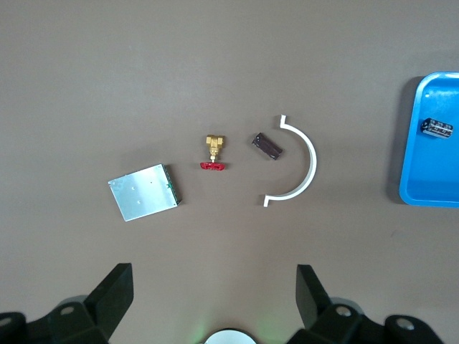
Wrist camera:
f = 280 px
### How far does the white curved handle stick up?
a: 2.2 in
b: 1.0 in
b

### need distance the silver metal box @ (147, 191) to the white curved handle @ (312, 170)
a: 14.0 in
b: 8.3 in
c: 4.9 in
a

